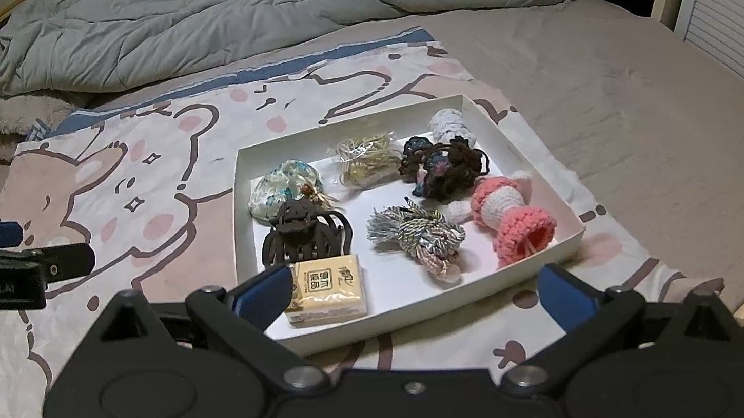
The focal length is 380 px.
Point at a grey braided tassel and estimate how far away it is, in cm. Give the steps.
Pixel: (418, 235)
Edges: (373, 211), (456, 255)
Size in pixels = √((456 − 373)² + (255 − 211)²) = 94 px
Actual size ≈ 9.0 cm
Depth = focal length × actual size ÷ size in pixels = 380 × 9.0 ÷ 94 = 36.4 cm
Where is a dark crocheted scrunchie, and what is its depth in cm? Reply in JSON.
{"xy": [447, 168], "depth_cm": 40.9}
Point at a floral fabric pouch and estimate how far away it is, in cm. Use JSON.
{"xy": [282, 191], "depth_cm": 41.0}
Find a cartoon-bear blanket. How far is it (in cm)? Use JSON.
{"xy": [154, 176], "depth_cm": 47.4}
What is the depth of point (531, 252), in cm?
33.5
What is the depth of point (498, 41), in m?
0.801
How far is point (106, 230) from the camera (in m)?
0.394
